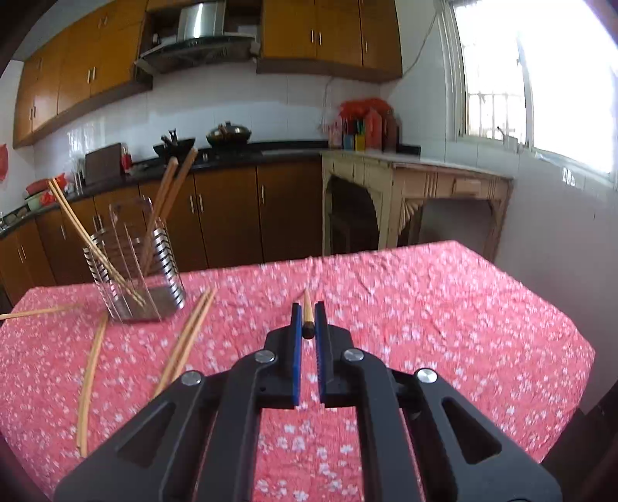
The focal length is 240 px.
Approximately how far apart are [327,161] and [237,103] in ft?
3.164

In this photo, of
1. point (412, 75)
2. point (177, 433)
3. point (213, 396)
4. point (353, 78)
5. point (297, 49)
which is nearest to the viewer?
point (177, 433)

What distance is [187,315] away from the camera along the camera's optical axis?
302mm

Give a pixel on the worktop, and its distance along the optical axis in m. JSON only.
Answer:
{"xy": [443, 309], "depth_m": 0.315}

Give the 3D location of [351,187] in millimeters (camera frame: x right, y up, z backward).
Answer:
(267, 400, -1419)

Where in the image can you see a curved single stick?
[89, 380]

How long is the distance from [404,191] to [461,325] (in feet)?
1.696

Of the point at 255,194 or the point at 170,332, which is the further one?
the point at 255,194

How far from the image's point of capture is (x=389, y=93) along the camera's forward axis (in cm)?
162.3

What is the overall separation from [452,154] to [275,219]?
1198mm

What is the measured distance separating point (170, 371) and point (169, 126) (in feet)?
6.171

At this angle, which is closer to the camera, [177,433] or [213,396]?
[177,433]

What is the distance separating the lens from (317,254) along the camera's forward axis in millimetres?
1639

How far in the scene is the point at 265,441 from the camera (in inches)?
6.09

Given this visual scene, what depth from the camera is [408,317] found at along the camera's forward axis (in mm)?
305

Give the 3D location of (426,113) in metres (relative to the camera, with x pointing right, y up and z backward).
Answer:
(0.826, 0.964, -1.300)

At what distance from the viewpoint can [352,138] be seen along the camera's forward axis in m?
1.687

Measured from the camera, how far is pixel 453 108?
1.107 metres

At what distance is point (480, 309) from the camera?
30.3cm
